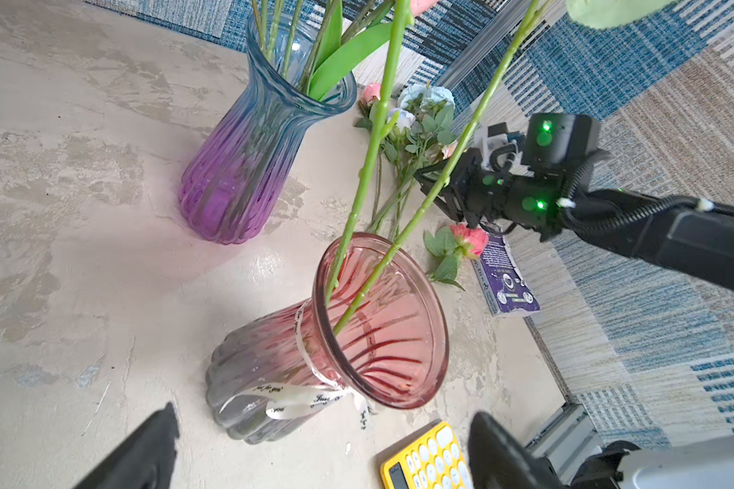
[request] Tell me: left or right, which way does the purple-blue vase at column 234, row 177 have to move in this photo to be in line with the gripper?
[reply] Right.
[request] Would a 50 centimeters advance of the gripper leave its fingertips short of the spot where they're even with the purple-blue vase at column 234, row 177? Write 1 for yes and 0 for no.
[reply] 0
